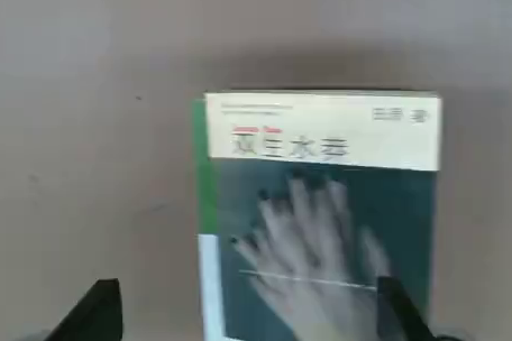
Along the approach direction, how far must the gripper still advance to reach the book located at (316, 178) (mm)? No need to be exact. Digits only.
162
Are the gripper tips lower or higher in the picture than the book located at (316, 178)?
lower
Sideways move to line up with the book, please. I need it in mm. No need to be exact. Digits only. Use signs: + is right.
+37
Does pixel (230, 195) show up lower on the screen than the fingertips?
no
